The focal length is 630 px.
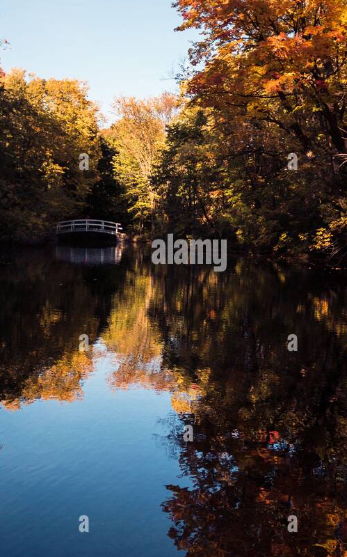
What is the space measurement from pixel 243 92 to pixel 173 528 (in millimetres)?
22051

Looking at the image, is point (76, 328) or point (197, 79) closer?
point (76, 328)

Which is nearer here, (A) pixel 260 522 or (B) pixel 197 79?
(A) pixel 260 522

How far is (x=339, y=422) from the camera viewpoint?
335 inches

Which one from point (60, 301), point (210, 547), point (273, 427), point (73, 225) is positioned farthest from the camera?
point (73, 225)

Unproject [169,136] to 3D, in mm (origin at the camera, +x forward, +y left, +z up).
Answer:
(51748, 329, 11586)

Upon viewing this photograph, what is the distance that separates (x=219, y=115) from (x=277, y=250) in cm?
897

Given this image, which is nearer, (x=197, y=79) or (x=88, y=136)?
(x=197, y=79)

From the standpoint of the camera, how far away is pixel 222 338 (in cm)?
1451

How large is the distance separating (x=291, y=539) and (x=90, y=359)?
7.36 metres

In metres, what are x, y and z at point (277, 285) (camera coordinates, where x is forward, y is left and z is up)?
(25.98, -4.30, -0.27)

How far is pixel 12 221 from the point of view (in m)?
44.0

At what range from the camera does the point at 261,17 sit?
933 inches

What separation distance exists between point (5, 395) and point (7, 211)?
3476 centimetres

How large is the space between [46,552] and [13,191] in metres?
40.4

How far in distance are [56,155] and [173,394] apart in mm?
52835

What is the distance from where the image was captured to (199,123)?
160ft

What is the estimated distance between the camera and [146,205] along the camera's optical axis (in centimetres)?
6737

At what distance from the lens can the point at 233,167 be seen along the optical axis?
1358 inches

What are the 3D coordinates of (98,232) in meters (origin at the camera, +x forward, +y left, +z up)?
(64.45, 7.60, 4.69)

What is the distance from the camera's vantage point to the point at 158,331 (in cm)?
1542

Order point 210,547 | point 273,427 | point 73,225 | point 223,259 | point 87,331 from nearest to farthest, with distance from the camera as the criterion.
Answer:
point 210,547, point 273,427, point 87,331, point 223,259, point 73,225

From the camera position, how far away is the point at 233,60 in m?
24.9
